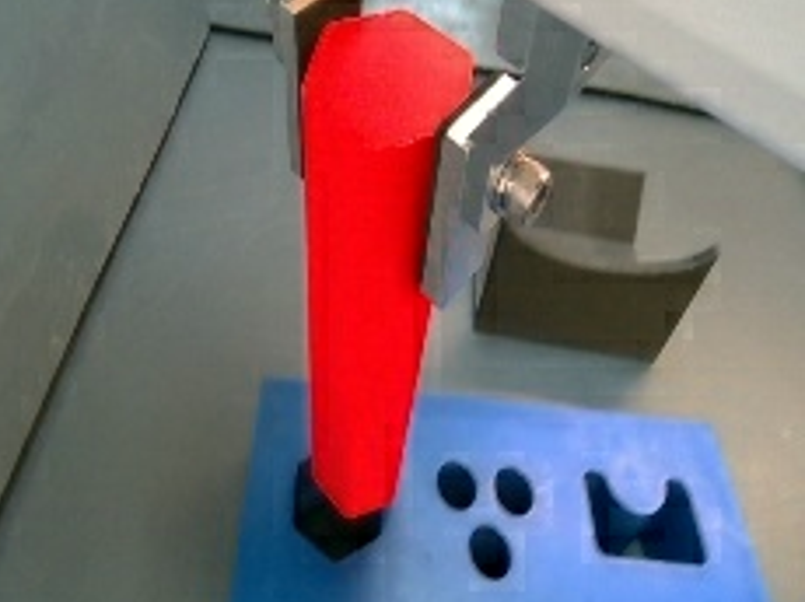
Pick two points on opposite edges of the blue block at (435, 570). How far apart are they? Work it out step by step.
Physical size ≈ 22.7 cm
Endpoints: (239, 570), (757, 570)
Size in the image = 757 − 239 = 518 px
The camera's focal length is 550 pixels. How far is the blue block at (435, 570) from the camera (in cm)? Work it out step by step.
Depth = focal length × physical size ÷ size in the image = 550 × 22.7 ÷ 518 = 24.1 cm
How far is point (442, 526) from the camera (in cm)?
24.3
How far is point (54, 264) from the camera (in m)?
0.340
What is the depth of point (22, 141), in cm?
33.7
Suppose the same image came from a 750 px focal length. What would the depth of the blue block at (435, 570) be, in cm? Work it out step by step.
Depth = focal length × physical size ÷ size in the image = 750 × 22.7 ÷ 518 = 32.9 cm
